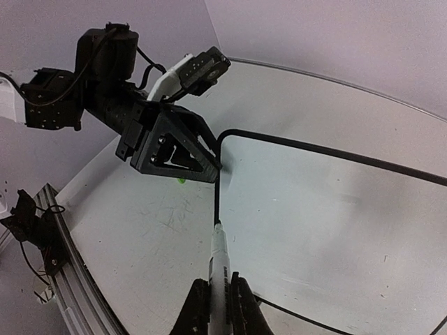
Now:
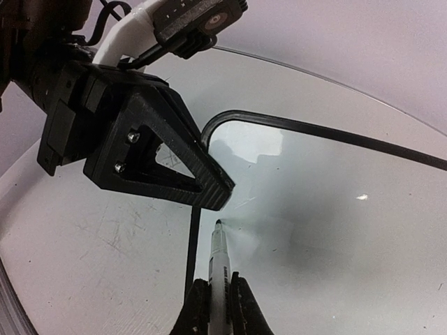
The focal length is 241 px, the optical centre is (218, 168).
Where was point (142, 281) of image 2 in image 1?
[188, 250]
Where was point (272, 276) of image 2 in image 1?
[266, 227]
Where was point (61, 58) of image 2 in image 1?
[132, 99]
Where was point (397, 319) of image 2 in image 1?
[363, 269]
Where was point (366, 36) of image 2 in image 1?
[372, 41]
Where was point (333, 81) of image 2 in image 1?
[350, 84]
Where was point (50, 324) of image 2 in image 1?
[114, 286]
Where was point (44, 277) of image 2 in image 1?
[111, 252]
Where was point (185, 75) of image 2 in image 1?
[222, 90]
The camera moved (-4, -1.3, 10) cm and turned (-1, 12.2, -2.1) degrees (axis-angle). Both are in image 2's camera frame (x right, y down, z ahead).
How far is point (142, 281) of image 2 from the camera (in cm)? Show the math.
Same point in image 1: (188, 250)
Lens distortion: too large to triangulate
Estimated depth ≈ 26.1 cm
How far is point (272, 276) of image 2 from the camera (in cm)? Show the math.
Same point in image 1: (266, 227)
Lens distortion: too large to triangulate
Estimated depth ≈ 14.4 cm
